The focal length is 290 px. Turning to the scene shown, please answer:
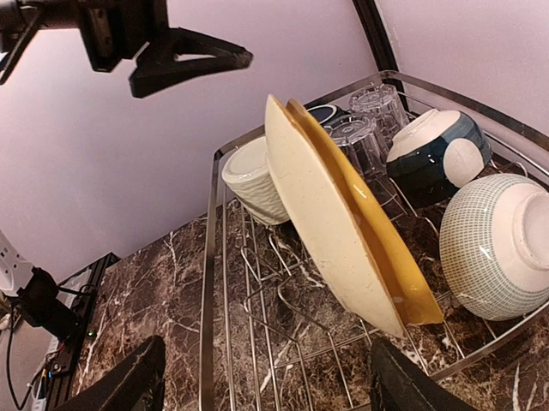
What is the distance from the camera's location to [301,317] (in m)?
0.29

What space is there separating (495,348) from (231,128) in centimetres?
51.4

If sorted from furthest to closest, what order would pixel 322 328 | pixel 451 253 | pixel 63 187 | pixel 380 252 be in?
pixel 63 187
pixel 322 328
pixel 451 253
pixel 380 252

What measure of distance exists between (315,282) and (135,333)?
275 mm

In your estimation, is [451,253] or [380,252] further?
[451,253]

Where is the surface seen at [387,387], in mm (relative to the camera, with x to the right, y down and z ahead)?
(38, 58, 76)

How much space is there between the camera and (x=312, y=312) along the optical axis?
28.8 cm

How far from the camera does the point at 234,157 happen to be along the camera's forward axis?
1.286 ft

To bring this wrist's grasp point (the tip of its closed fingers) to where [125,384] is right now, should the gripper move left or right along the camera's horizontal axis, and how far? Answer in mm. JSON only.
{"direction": "left", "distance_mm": 38}

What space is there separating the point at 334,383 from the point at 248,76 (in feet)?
1.58

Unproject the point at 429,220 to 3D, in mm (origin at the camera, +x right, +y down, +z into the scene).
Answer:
(187, 16, 302)

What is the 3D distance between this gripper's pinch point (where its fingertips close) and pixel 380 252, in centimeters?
7.0

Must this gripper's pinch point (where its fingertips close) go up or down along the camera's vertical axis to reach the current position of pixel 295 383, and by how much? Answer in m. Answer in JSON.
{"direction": "down", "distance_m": 0.109}

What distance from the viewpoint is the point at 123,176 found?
0.54m

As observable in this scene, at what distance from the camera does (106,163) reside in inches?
20.37

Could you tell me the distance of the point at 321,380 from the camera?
22.6 cm

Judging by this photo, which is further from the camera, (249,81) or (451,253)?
(249,81)

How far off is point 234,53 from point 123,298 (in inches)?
17.82

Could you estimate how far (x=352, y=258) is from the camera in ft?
0.40

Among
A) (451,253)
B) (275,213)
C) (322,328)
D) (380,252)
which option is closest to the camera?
(380,252)

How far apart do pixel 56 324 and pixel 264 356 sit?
0.39 meters

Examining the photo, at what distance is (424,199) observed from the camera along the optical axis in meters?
0.23

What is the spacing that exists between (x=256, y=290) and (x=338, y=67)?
0.43 metres

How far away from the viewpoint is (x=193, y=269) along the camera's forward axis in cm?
43.5

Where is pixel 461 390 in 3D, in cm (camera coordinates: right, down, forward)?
(15.0, 14.2, 16.1)

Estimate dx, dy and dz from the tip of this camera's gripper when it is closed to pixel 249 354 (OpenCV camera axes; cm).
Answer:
(-1.8, 10.2, 18.7)

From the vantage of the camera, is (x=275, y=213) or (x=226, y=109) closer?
(x=275, y=213)
